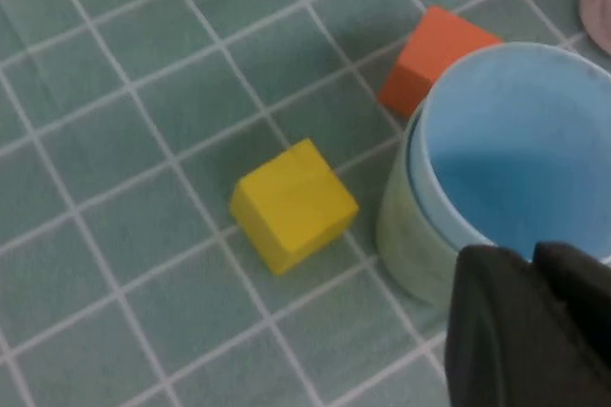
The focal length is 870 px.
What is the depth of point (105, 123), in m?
0.418
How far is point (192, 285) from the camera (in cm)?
37.8
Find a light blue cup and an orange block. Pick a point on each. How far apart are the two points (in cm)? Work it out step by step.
Light blue cup: at (528, 146), depth ≈ 32.6 cm
Orange block: at (442, 36), depth ≈ 39.4 cm
Offset in the image plane ≈ 4.7 cm
Depth offset = 39.4 - 32.6 = 6.8 cm
Distance = √(offset in the image plane² + depth offset²) = √(4.7² + 6.8²) = 8.3 cm
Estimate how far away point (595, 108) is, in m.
0.298
